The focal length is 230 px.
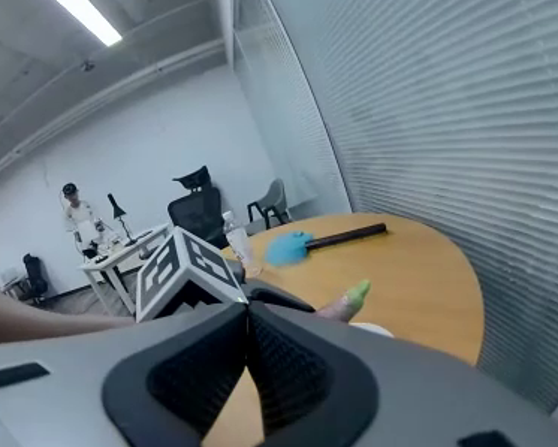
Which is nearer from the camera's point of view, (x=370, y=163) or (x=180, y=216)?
(x=370, y=163)

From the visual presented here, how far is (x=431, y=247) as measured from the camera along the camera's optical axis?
530mm

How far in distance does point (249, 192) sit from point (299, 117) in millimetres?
2195

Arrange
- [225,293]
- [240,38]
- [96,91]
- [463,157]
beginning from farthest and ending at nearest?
[96,91] > [240,38] > [463,157] > [225,293]

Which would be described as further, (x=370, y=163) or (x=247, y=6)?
(x=247, y=6)

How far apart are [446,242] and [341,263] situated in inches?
10.97

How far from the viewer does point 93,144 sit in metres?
2.89

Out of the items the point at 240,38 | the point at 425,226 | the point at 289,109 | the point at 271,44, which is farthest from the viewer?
the point at 240,38

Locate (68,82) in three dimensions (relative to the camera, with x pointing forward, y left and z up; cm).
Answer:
(219.3, 321.9, 209.7)

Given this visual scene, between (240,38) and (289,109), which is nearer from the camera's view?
(289,109)

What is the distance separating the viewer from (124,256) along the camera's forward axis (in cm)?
166.3

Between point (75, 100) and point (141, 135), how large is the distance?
1272 millimetres

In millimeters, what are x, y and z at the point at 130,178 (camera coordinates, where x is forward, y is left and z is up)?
(3119, 2364, 680)

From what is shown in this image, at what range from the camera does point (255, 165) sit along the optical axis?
10.892ft

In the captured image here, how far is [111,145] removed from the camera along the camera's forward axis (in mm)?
2948

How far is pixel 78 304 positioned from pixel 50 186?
86.79 inches

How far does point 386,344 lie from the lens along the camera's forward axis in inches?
2.98

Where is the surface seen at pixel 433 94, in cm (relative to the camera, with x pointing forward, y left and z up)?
(43.8, -37.5, 29.1)

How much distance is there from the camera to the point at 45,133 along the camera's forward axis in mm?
2457

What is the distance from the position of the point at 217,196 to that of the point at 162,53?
100.47 inches

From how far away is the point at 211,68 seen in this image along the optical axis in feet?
9.52

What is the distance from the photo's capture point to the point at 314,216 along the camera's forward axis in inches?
76.82

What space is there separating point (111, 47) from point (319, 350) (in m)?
3.87
